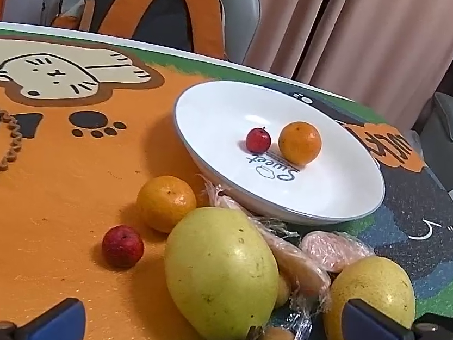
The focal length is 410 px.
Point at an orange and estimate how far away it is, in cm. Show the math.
Position in the image: (165, 198)
Endpoints: (144, 220), (184, 181)
Size in pixels = √((184 - 144)² + (220 - 181)²) = 56 px
Real size ≈ 3.8 cm
Depth = focal length × real size / size in pixels = 410 × 3.8 / 56 = 27.8 cm
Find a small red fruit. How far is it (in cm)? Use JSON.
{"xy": [259, 141], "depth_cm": 38.2}
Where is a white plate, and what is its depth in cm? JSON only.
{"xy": [341, 185], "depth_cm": 38.5}
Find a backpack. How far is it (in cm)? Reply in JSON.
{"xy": [162, 8], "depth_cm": 74.1}
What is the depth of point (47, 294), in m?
0.22
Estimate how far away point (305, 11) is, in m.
1.52
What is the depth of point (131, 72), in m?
0.46
